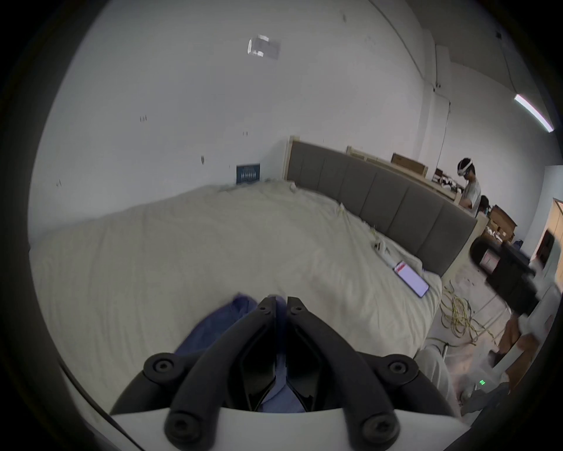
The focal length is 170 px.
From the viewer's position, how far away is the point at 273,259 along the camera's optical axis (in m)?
0.507

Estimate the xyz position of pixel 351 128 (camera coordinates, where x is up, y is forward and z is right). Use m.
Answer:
(1.026, 1.467, 0.729)

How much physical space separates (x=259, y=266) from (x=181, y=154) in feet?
2.541

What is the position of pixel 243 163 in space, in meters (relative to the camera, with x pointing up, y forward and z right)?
(0.414, 1.037, -0.257)

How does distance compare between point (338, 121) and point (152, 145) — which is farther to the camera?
point (338, 121)

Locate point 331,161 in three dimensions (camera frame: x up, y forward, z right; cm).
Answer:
(34.3, 81.1, 26.2)

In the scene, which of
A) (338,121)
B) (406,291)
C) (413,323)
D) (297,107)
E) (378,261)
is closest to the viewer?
(413,323)

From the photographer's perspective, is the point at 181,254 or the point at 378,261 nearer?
the point at 181,254

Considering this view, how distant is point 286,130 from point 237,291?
1.115 m

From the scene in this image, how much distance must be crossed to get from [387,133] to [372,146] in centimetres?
52.5

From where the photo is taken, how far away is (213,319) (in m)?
0.315

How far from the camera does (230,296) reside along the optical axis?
0.380 metres

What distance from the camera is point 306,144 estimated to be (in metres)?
0.936

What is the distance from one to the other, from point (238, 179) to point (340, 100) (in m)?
1.205

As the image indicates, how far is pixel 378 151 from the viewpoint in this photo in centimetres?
204.6

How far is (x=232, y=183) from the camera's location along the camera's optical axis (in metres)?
1.058

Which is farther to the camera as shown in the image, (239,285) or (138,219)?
(138,219)

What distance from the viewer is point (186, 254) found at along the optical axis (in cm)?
46.8

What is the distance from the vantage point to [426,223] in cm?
48.3

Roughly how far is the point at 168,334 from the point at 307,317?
37.2cm

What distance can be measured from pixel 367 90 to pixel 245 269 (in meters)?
2.139

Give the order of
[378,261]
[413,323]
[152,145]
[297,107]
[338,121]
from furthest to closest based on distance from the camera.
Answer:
[338,121] → [297,107] → [152,145] → [378,261] → [413,323]

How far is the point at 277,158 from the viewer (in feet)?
3.846
